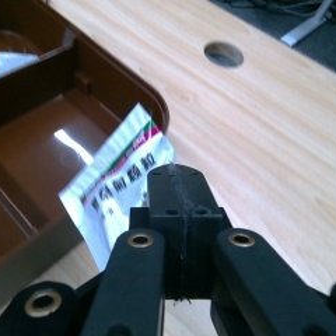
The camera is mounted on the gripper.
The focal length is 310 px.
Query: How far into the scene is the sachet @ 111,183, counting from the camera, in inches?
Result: around 5.9 in
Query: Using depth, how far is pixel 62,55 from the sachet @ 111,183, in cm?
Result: around 15.9 cm
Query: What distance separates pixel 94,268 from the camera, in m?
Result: around 0.211 m
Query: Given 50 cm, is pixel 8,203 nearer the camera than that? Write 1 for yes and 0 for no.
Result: 1
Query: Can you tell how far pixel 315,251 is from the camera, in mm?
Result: around 253 mm
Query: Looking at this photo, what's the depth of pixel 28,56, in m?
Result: around 0.288 m
